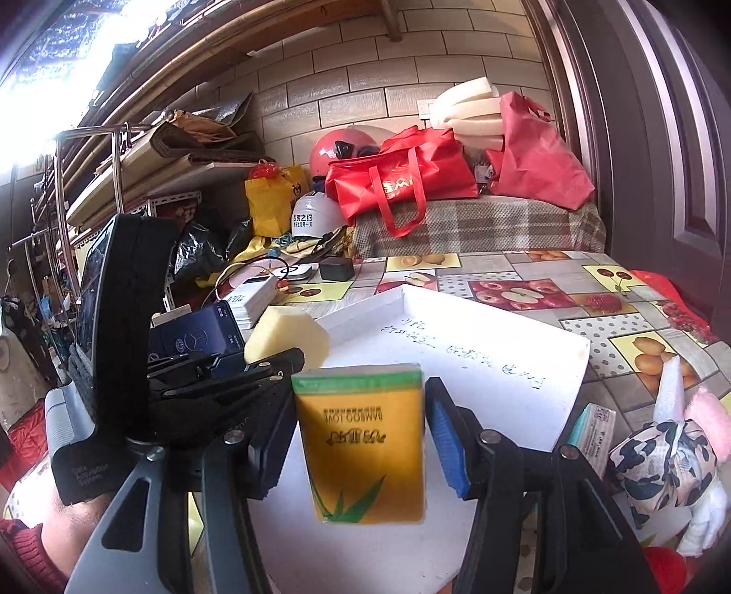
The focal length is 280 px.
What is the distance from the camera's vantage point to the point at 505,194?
0.674 m

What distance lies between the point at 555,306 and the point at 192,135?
1047 millimetres

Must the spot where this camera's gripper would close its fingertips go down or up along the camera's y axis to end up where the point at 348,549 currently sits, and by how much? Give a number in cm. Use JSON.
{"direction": "down", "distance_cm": 9.9}

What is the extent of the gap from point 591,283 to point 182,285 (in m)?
1.288

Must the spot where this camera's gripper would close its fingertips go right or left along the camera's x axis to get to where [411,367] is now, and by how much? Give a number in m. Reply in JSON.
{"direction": "right", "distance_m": 0.018}

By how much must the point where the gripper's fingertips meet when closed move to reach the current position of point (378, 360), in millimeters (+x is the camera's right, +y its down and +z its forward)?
(16, 16, 161)

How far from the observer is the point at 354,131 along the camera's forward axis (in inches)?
31.68

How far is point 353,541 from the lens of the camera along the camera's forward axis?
0.398 feet

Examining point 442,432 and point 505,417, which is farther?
point 505,417

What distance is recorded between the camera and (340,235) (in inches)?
34.80

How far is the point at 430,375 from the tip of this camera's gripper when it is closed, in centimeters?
14.4

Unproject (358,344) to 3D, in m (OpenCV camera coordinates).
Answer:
(-0.005, 0.040, 0.325)

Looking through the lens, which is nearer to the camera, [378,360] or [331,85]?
[378,360]

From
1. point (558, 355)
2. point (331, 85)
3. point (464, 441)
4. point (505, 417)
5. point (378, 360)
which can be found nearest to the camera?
point (464, 441)

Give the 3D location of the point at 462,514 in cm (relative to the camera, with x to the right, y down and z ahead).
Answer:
(5.9, 12.1, 12.7)

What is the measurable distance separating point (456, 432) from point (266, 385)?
0.093 meters

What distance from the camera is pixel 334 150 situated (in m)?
0.788

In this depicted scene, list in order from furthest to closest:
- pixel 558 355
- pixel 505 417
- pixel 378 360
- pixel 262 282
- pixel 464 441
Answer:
pixel 262 282 → pixel 378 360 → pixel 558 355 → pixel 505 417 → pixel 464 441

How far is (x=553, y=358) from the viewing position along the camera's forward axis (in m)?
0.221

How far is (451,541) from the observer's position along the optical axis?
11.2 cm

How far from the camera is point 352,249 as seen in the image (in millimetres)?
803

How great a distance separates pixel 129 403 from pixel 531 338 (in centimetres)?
30.0

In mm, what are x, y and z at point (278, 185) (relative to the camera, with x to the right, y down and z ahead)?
(-285, -425, 868)

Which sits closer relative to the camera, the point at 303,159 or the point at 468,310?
the point at 468,310

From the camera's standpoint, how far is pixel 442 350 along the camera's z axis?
292 millimetres

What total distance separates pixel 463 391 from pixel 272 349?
0.163 m

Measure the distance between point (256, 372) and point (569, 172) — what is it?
78.9 centimetres
